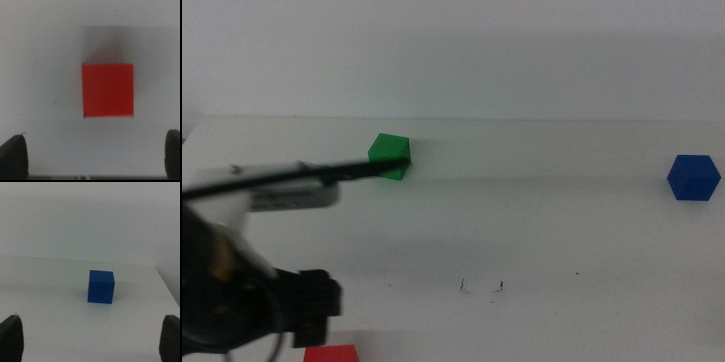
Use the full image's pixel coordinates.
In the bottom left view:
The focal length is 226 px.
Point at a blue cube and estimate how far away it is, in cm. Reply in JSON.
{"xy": [101, 286], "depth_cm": 44.1}
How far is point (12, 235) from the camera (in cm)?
63.0
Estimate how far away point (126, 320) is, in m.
0.429
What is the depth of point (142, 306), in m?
0.474
